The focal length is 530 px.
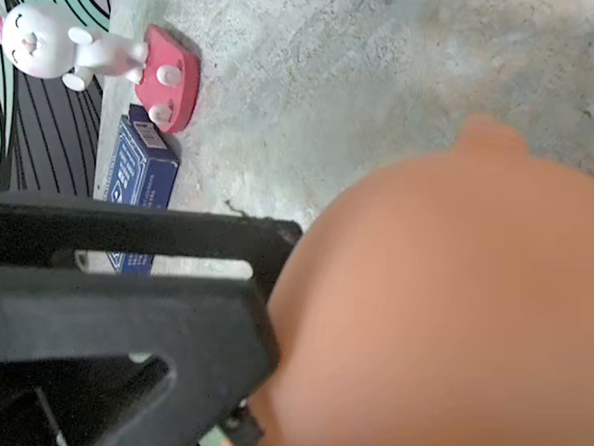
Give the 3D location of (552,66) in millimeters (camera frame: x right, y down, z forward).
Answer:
(81, -47, 154)

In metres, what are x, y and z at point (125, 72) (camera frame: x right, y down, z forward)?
(-0.107, -0.095, 0.400)

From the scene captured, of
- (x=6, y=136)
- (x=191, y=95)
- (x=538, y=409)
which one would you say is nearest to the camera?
(x=538, y=409)

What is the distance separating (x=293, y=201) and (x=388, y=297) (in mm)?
193

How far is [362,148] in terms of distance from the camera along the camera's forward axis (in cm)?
22.9

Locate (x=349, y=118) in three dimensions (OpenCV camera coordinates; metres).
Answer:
(0.025, -0.044, 0.237)

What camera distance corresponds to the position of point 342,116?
24.1cm

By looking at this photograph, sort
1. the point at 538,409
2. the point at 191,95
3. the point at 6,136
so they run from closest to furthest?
the point at 538,409 < the point at 191,95 < the point at 6,136

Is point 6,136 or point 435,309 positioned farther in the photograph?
point 6,136

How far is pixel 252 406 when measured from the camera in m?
0.089

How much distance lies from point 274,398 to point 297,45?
21.6 centimetres

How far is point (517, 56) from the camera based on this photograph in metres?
0.164

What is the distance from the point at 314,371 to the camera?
8.4 centimetres

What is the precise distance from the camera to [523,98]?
0.532 feet

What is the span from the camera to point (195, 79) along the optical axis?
365mm

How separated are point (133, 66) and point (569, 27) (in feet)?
1.038

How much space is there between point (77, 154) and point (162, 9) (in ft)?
0.760

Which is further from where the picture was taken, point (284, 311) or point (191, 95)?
point (191, 95)

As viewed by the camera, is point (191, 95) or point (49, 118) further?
point (49, 118)

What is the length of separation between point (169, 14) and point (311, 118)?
0.193 metres

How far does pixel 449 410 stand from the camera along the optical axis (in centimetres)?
7.6

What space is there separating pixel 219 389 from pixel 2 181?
1.828 ft

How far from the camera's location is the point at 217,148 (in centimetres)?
34.0
